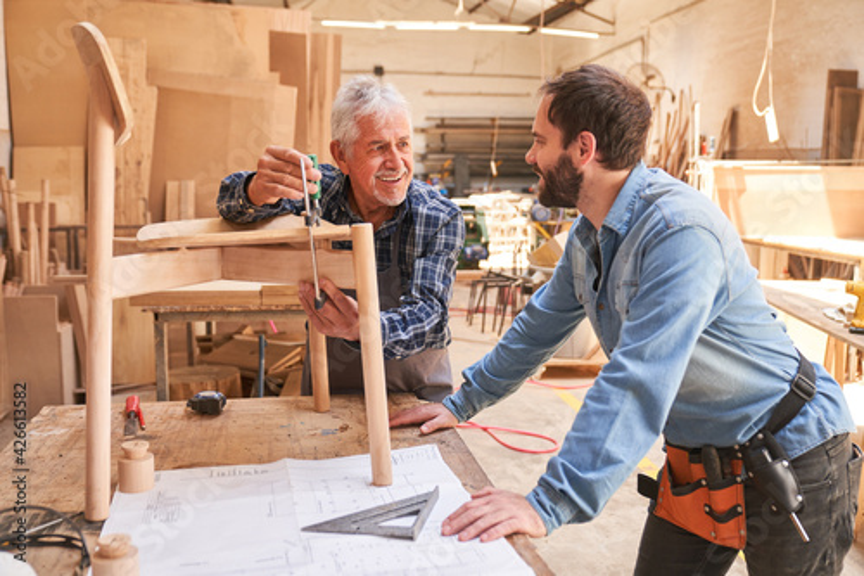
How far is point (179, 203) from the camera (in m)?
5.984
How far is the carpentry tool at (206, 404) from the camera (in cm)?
186.6
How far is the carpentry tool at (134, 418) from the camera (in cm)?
178.1
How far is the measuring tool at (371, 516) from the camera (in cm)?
125.6
